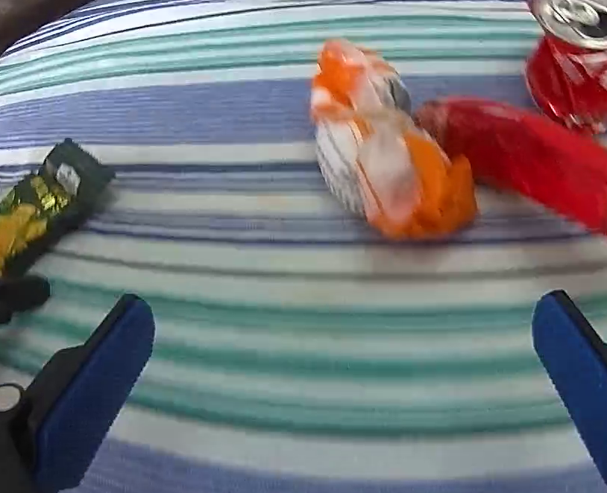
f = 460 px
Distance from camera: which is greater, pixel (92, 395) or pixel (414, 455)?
pixel (414, 455)
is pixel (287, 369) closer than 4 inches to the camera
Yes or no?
no
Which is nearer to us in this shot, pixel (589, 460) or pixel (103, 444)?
pixel (589, 460)
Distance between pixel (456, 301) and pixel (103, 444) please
approx. 5.7 inches
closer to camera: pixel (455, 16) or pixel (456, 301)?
pixel (456, 301)
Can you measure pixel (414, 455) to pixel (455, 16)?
approx. 10.5 inches
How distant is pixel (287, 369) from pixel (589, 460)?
approx. 4.4 inches
